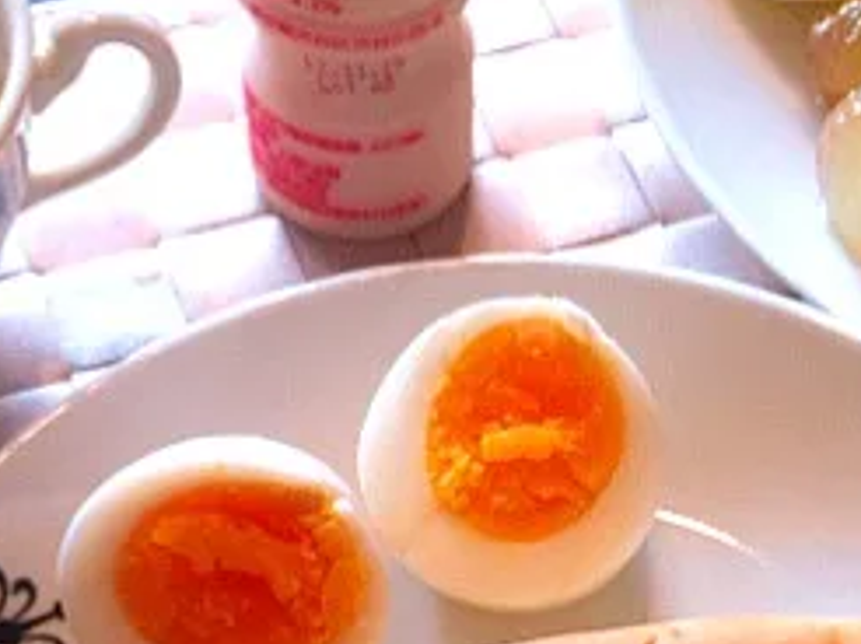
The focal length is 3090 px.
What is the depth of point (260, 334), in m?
0.463
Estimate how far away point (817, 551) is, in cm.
46.3
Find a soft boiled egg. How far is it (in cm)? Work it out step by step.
Pixel: (222, 579)
Endpoints: (61, 579), (383, 579)
Size in pixels = 383 - 61 = 322 px
Real size ≈ 4.5 cm
Depth = focal length * real size / size in pixels = 3090 * 4.5 / 322 = 43.2 cm
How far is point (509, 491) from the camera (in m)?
0.442
